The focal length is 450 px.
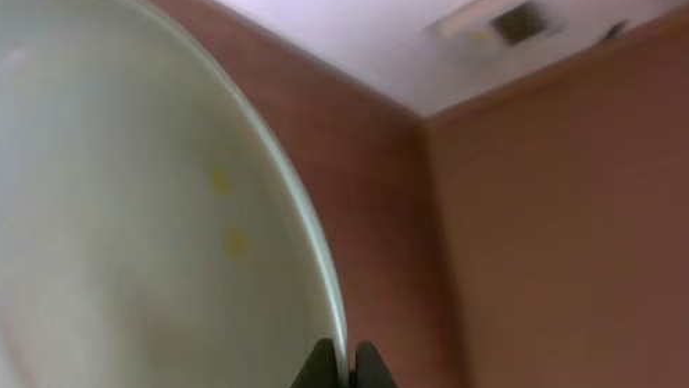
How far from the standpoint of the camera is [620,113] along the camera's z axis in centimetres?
57.7

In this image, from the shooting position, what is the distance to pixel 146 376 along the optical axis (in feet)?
0.397

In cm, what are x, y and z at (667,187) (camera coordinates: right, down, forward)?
(38.7, -0.8, 53.6)

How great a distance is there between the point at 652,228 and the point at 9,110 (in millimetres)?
625

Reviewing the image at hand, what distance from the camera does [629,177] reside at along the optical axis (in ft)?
1.838

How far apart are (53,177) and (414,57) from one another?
52.6 cm

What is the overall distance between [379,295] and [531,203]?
0.265 m

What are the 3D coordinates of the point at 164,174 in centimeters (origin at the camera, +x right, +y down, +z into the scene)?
(-4.7, -0.5, 11.7)

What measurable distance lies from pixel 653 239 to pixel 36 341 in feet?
2.016

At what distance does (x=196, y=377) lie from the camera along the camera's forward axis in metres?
0.117

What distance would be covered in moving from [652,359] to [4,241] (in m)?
0.628

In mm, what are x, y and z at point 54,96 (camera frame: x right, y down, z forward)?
(-81, -27, 125)

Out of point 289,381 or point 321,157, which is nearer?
point 289,381

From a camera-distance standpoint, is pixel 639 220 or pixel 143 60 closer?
pixel 143 60

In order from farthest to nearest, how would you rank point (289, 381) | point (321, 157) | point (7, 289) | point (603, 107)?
point (603, 107) → point (321, 157) → point (7, 289) → point (289, 381)

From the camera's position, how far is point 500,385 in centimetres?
61.5

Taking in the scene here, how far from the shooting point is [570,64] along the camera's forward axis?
62.3 centimetres

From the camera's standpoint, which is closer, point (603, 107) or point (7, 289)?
point (7, 289)

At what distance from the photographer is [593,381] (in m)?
0.552

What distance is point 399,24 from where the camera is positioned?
52.3 centimetres

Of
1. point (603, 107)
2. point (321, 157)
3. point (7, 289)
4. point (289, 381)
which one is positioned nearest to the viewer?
point (289, 381)

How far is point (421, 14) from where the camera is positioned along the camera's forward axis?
51.2 cm

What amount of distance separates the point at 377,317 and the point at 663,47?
0.485 metres
